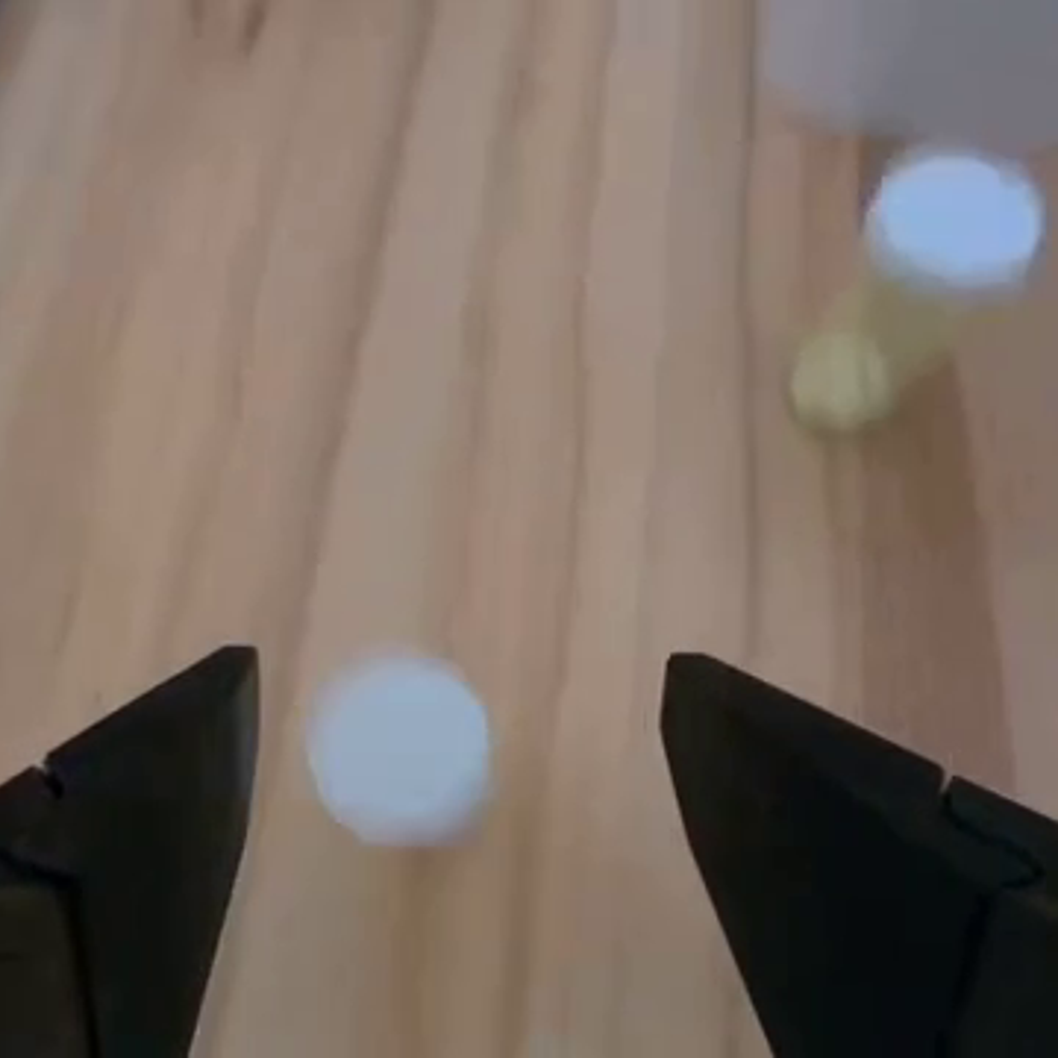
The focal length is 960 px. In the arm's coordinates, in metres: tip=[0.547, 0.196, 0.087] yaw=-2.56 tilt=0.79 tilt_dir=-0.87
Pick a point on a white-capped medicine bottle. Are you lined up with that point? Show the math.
White-capped medicine bottle: at (398, 745)
Where the gripper would land, going straight down: (491, 755)
Gap right in the image ≈ -0.012 m
Gap up in the image ≈ 0.001 m
Image right, in the arm's axes = (cos(yaw), sin(yaw)) = (cos(-2.56), sin(-2.56)) = (-0.836, -0.549)
Image up, in the arm's axes = (-sin(yaw), cos(yaw)) = (0.549, -0.836)
Move = gap right * image right + gap up * image up = -0.012 * (-0.836, -0.549) + 0.001 * (0.549, -0.836) = (0.011, 0.006) m
New position = tip + move = (0.547, 0.196) + (0.011, 0.006) = (0.558, 0.202) m
Length of the move = sqrt(0.011^2 + 0.006^2) = 0.013 m
Lined up (within 0.02 m)? 0.013 < 0.02, so yes
